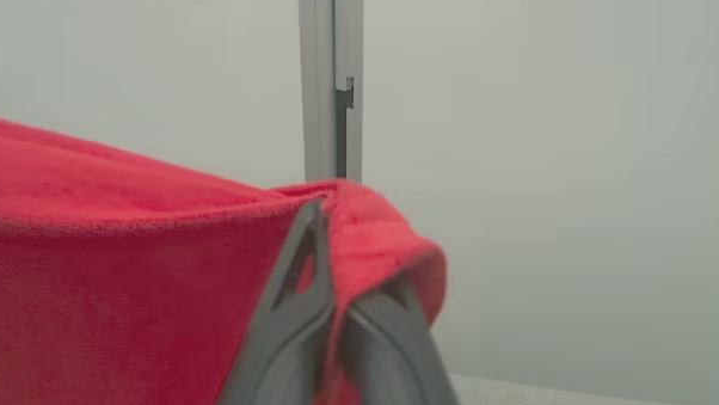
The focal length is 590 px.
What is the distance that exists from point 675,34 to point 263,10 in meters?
0.417

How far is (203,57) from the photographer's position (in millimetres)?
666

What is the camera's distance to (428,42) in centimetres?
61.1

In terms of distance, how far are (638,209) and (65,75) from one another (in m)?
0.686

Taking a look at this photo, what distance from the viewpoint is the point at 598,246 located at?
26.09 inches

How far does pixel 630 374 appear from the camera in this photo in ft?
2.350

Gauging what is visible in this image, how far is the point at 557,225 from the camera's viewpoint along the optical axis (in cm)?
66.3

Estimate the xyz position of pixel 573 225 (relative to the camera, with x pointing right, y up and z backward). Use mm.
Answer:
(230, -24, -659)

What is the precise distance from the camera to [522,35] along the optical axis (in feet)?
1.941

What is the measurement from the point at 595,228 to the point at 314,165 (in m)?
0.319

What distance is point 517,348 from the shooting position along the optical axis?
73.2cm

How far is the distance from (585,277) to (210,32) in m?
0.506

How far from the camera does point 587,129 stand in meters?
0.616

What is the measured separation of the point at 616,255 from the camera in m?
0.663

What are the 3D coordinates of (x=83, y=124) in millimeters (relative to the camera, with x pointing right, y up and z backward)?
(-354, 98, -721)

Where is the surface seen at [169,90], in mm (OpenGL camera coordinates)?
(-233, 136, -689)

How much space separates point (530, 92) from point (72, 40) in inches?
21.23
